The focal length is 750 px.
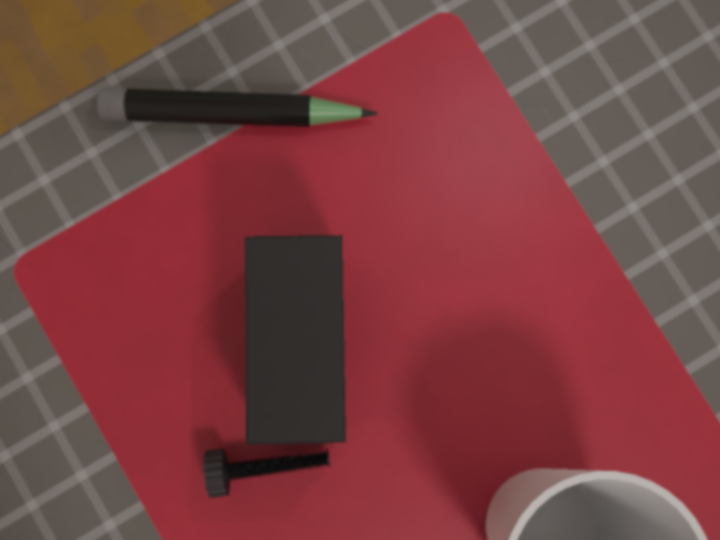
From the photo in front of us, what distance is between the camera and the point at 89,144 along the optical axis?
0.410 meters

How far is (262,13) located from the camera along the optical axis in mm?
422

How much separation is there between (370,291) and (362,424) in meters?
0.071

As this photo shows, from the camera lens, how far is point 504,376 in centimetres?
40.2

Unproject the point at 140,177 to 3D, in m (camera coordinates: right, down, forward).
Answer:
(-0.120, -0.050, 0.409)

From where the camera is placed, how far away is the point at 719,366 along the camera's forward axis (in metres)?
0.407

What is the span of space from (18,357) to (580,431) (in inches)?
11.85

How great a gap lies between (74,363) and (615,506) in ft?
0.929

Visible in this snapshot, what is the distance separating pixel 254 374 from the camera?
32.8cm

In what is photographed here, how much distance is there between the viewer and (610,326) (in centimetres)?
40.7

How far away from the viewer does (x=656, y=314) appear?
40.9 centimetres

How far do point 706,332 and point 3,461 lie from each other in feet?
1.246

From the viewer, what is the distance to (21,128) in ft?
1.344

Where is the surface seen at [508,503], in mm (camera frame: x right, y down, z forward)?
(68, 107, 343)
